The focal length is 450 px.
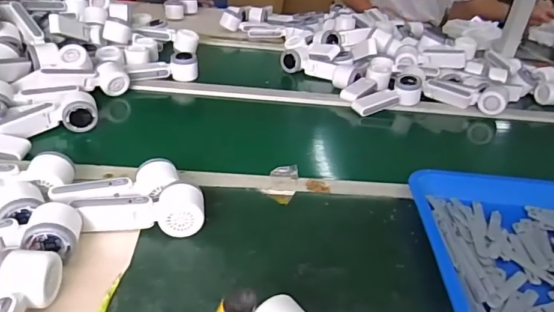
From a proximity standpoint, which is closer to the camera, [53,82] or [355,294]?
[355,294]

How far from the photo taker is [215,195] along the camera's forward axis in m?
0.678

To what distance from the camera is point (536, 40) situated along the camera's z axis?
1.720 metres

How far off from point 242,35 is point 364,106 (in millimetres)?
569

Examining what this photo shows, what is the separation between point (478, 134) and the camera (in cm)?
106.1

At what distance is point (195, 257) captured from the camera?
56.8 centimetres

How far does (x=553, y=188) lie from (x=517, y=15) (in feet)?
2.187

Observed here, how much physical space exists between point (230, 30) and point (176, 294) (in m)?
1.018

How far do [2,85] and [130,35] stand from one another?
0.365m

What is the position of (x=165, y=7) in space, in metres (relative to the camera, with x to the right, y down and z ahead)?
(-0.359, -0.479, 1.445)

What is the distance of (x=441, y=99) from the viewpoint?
1058 mm

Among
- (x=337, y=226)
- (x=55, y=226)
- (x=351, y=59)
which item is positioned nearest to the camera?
(x=55, y=226)

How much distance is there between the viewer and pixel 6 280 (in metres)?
0.446

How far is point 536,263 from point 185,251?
1.530 ft

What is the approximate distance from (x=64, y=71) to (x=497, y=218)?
0.817 m

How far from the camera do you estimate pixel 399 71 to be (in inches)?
43.58

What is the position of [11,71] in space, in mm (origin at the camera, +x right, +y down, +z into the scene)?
(-500, -159, 837)

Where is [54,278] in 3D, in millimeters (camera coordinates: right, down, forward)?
(-241, 131, 482)

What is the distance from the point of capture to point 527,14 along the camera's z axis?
124.4cm

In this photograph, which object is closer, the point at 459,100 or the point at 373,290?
the point at 373,290

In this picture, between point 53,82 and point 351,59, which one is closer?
point 53,82

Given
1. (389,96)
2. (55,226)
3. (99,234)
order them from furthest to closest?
(389,96) → (99,234) → (55,226)

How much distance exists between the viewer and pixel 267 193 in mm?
690
